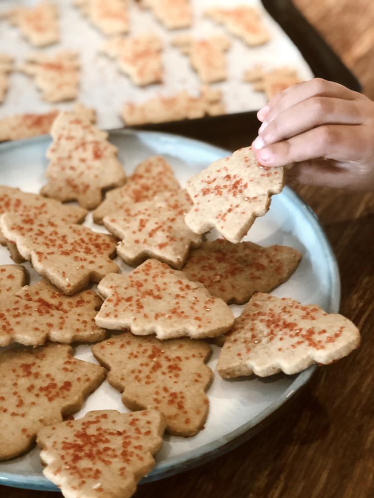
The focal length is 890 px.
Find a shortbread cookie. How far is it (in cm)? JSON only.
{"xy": [283, 337], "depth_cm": 45.1}
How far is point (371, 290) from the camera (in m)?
0.518
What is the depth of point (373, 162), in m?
0.500
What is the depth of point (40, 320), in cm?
46.8
